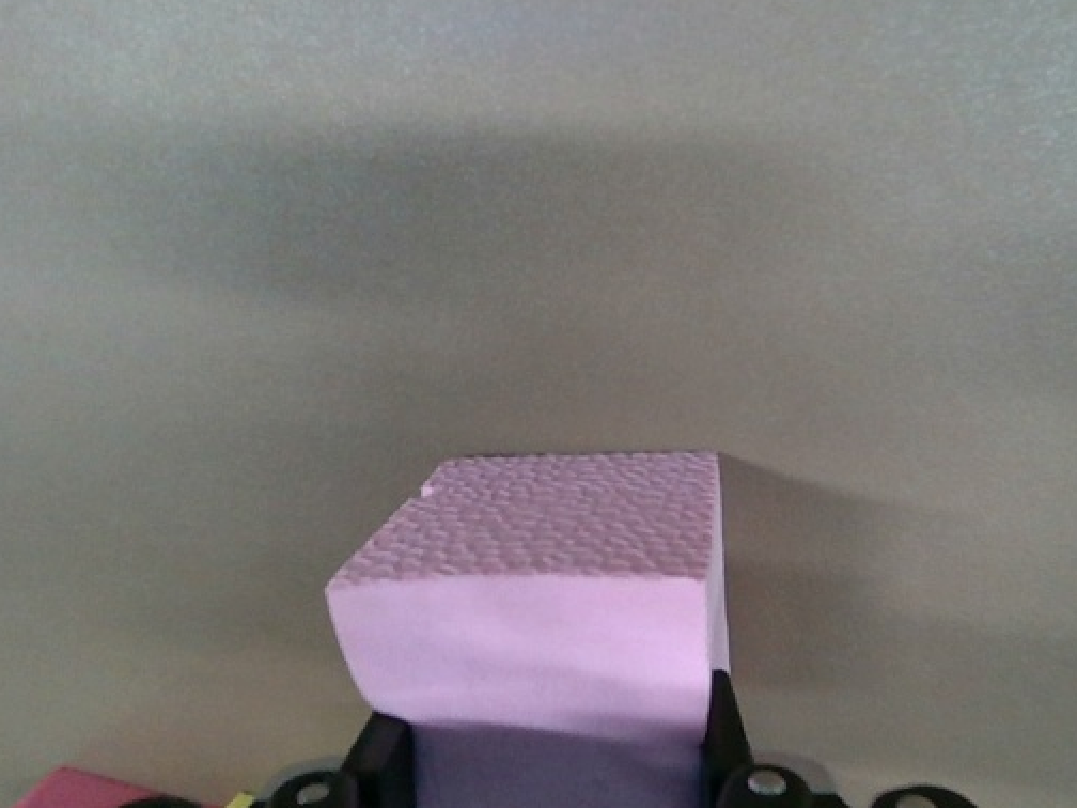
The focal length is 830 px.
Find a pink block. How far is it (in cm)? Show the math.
Position in the image: (533, 612)
Opposite edges: (362, 690), (708, 682)
Apparent size = √((708 − 362)² + (690 − 682)²) = 346 px
Real size ≈ 5.5 cm
Depth = focal length × real size ÷ apparent size = 830 × 5.5 ÷ 346 = 13.2 cm
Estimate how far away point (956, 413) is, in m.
0.160
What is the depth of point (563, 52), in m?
0.154
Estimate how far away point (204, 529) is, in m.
0.204
